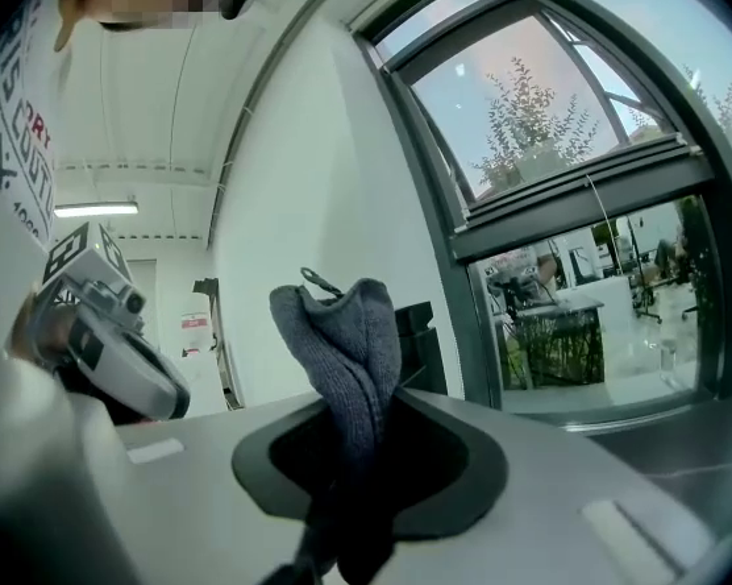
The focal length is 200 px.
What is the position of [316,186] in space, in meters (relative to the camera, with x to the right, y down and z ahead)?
(-0.126, -0.266, 0.459)

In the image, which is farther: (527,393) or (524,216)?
(527,393)

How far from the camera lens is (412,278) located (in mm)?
385

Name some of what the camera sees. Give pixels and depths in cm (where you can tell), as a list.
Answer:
- grey cloth [340,334]: 9.5 cm
- window [575,223]

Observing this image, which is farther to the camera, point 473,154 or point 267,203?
point 267,203

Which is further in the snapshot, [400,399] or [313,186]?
[313,186]

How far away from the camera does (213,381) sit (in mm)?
1199

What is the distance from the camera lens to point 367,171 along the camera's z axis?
1.193ft

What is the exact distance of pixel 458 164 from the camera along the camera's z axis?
0.501 meters

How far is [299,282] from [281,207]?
1.004ft

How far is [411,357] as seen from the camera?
18.0 cm

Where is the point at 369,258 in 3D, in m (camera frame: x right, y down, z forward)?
(0.005, -0.058, 0.342)

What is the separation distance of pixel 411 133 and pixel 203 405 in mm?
1945

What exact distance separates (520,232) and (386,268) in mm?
345

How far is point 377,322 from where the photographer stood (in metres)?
0.098

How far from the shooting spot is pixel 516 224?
38.6 centimetres

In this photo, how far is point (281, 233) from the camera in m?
0.634

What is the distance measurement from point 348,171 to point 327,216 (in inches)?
4.27
